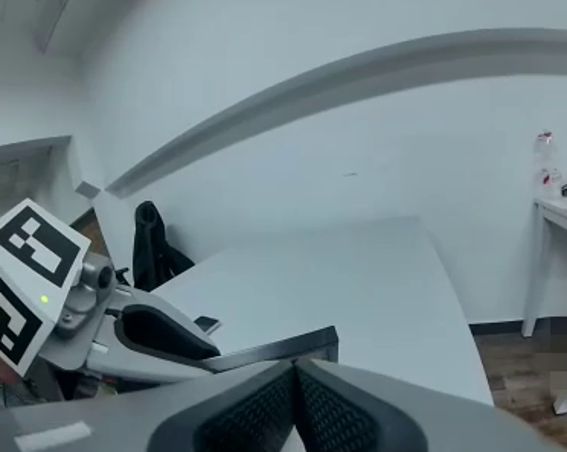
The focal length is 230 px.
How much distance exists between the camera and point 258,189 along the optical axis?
1369mm

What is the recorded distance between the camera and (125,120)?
160.1 centimetres

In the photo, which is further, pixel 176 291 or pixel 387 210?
pixel 387 210

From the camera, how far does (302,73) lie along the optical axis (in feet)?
3.079

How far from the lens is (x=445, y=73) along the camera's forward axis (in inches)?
30.36

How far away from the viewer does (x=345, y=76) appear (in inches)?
38.64

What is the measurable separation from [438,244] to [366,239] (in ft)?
1.630

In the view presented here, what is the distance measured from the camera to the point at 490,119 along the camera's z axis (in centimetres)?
73.0

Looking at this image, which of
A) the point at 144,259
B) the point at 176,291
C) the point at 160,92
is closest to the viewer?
the point at 176,291

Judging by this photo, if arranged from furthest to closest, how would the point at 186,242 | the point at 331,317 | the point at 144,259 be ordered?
1. the point at 186,242
2. the point at 144,259
3. the point at 331,317

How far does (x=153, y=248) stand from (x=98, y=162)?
1.276 meters

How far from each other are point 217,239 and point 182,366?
1.552m

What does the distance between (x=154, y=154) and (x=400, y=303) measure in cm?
180.2

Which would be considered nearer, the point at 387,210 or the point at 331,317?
the point at 331,317

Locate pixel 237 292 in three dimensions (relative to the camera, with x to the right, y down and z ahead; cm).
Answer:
(-12.8, 18.1, 60.4)

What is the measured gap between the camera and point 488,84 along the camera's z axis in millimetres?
692

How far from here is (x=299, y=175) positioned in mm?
1224

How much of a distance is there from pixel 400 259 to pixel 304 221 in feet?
2.514

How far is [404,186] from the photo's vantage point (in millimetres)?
988

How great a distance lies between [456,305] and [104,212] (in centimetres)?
299.8

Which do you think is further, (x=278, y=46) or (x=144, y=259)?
(x=144, y=259)

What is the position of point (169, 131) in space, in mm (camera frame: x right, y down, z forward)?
(-741, -622, 1400)

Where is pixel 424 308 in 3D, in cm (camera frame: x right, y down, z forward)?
(24.1, 13.8, 33.5)
